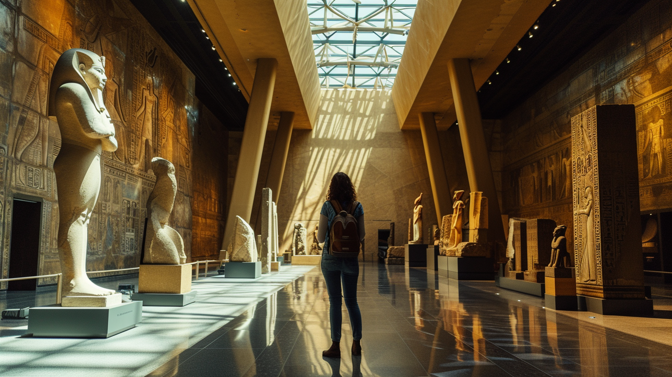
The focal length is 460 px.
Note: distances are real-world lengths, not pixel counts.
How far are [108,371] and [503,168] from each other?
32.6 meters

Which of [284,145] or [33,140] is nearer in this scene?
[33,140]

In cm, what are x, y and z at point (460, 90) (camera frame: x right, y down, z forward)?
(550, -430, 2044)

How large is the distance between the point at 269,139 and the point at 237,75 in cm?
1092

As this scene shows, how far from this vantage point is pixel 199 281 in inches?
526

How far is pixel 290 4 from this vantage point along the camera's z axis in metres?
17.5

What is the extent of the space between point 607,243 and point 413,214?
23.5 meters

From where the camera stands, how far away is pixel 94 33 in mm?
14727

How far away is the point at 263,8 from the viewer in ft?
53.0

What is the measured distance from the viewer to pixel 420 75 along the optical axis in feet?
77.3

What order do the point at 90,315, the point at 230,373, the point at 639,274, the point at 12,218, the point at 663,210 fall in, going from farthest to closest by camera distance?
the point at 663,210 → the point at 12,218 → the point at 639,274 → the point at 90,315 → the point at 230,373

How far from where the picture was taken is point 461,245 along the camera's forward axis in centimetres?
1551

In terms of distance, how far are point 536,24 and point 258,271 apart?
49.3ft

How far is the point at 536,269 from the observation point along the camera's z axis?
11.0 meters

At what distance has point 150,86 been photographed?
63.5ft

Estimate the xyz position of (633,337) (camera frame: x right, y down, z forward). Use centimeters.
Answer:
(353, 176, 551)

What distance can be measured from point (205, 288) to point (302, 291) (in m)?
2.44

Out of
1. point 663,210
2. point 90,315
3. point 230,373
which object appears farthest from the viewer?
point 663,210

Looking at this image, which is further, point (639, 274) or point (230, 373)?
point (639, 274)

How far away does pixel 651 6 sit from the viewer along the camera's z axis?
17.1m

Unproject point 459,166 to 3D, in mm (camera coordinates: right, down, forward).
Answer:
(8888, -1572, 33250)

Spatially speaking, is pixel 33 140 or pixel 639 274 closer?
pixel 639 274

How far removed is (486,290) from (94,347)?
9.09 meters
